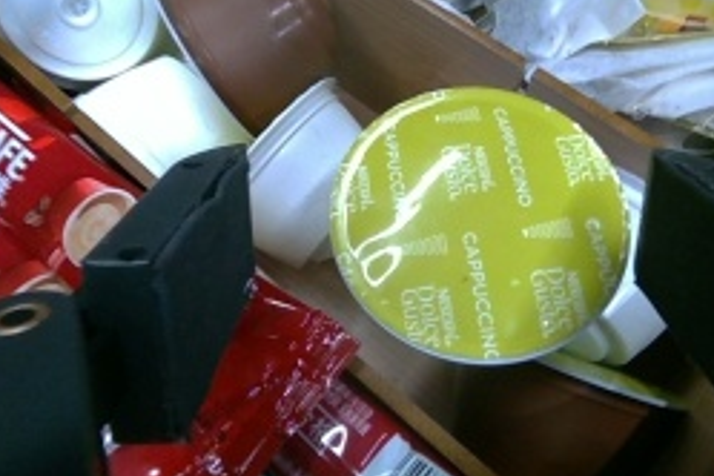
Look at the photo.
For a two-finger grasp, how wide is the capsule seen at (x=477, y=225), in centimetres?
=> 5.2
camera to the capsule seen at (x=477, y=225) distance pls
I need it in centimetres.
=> 10.8
